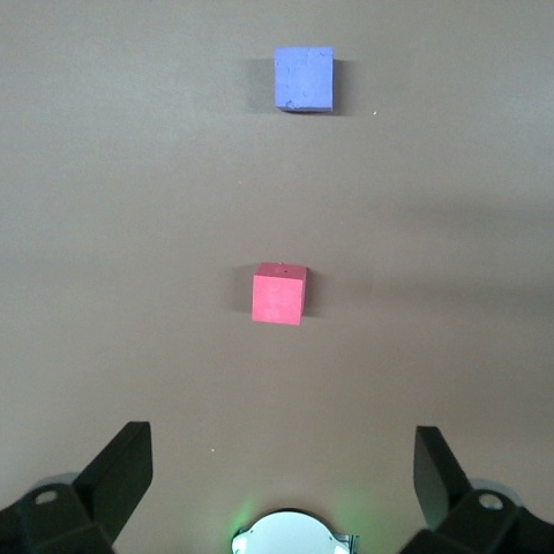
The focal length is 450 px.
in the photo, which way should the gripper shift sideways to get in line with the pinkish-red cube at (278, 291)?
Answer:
Left
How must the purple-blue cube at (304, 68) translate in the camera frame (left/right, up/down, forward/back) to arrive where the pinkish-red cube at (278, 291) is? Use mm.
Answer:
Left: 32 millimetres, down: 235 millimetres and forward: 73 millimetres
